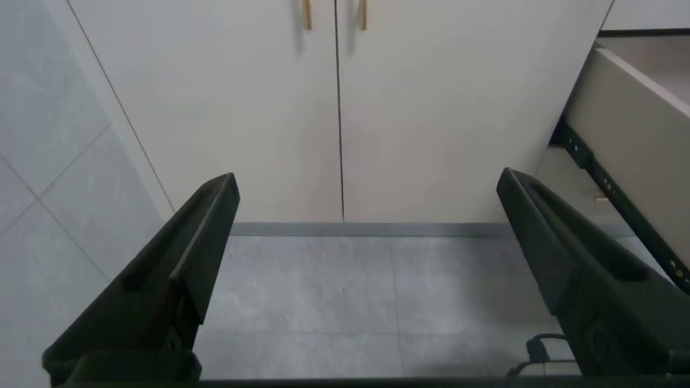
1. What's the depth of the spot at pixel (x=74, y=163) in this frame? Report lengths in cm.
Looking through the camera, the spot at pixel (x=74, y=163) is about 58.8 cm away.
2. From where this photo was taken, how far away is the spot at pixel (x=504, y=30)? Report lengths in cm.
From the viewpoint of this photo, the spot at pixel (x=504, y=30) is 54.4 cm away.
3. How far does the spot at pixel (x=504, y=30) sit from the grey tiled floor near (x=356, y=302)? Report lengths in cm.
A string stretched from the grey tiled floor near (x=356, y=302) to the spot at pixel (x=504, y=30) would measure 63.7 cm.
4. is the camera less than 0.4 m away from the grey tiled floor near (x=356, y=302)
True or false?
false
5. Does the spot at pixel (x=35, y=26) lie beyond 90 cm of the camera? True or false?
false
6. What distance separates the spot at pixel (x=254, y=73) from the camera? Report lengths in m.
In this image, the depth of the spot at pixel (x=254, y=73) is roughly 0.601 m.
